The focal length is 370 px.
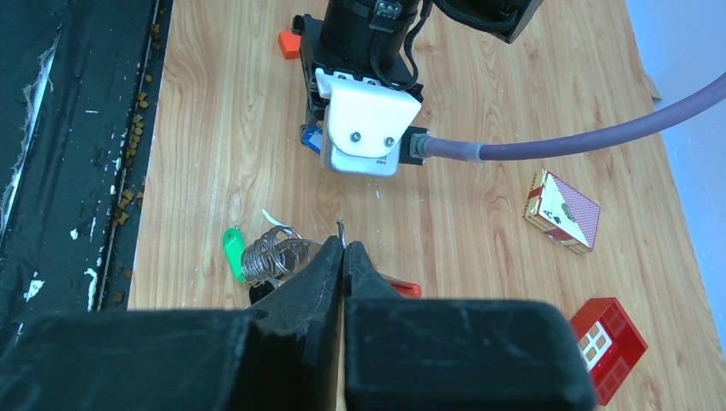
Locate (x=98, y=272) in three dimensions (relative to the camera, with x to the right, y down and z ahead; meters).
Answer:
(-0.201, 0.053, 0.280)

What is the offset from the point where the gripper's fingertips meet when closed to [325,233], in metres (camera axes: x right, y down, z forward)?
(-0.026, 0.010, 0.199)

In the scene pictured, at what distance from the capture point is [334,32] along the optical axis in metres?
0.238

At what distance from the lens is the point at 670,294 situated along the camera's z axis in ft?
1.590

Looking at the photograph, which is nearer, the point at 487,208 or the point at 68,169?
the point at 68,169

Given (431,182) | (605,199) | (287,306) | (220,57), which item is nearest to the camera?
(287,306)

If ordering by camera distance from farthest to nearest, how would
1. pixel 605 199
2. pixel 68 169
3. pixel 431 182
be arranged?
pixel 605 199 → pixel 431 182 → pixel 68 169

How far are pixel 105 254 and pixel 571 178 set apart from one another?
522mm

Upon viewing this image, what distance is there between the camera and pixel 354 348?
3.2 centimetres

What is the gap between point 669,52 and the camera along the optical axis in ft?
1.955

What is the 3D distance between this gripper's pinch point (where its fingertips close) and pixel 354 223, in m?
0.212

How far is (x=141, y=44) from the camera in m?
0.339

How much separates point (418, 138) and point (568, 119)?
40.4 cm

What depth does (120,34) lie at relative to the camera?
1.095 feet

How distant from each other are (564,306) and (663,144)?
35.9 cm

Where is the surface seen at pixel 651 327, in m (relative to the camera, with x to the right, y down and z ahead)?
(0.368, 0.156, 0.457)

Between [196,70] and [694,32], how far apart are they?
722 mm

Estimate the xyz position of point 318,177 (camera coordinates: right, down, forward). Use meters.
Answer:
(-0.040, -0.025, 0.362)

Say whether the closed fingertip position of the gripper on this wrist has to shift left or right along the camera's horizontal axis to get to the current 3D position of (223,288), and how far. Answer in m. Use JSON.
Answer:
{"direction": "left", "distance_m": 0.108}

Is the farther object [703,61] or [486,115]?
[703,61]

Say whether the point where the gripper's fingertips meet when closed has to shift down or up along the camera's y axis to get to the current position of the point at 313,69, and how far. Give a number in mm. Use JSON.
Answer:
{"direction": "up", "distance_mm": 103}

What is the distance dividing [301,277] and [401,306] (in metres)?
0.072

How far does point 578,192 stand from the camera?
17.68 inches

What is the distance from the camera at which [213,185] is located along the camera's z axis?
325 mm

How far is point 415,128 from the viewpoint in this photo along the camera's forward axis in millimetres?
216

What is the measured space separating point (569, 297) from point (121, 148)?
1.602 feet

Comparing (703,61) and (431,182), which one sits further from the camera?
(703,61)
